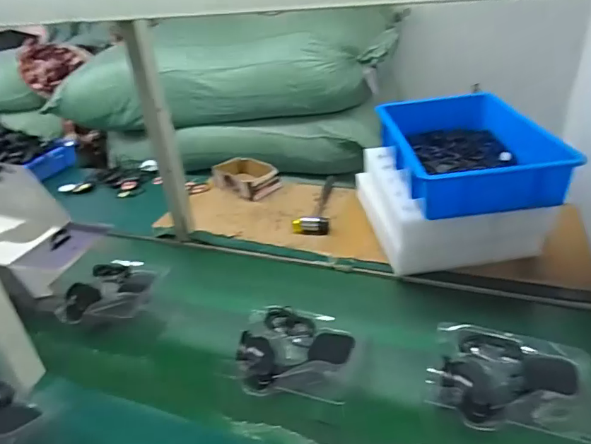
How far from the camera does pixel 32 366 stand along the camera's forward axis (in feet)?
2.37

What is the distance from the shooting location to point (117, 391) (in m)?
0.74

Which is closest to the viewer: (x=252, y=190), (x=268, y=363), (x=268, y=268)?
(x=268, y=363)

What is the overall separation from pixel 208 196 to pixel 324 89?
31.25 inches

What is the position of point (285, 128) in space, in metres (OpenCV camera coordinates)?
(-0.041, -0.405, 1.980)

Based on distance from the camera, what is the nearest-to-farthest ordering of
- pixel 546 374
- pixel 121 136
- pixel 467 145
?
pixel 546 374
pixel 467 145
pixel 121 136

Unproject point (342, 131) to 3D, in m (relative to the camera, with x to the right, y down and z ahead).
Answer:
(0.191, -0.366, 1.859)

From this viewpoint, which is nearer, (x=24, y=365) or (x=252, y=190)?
(x=24, y=365)

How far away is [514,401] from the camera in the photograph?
0.59 meters

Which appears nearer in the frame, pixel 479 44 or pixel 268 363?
pixel 268 363

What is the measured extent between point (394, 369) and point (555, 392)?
20.8 centimetres

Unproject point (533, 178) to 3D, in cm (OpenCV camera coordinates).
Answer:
(40.2, -7.4, 77.5)

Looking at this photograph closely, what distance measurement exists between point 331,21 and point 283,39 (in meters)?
0.22

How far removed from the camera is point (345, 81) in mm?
1809

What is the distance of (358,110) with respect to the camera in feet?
6.06

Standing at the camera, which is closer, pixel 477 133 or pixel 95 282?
pixel 95 282

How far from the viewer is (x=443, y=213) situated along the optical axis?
2.667 feet

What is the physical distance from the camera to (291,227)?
42.33 inches

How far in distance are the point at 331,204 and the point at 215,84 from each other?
1083mm

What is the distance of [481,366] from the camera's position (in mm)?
624

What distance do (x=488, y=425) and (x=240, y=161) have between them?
3.287 feet

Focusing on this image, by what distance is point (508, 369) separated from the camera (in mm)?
608

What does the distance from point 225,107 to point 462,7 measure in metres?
1.25
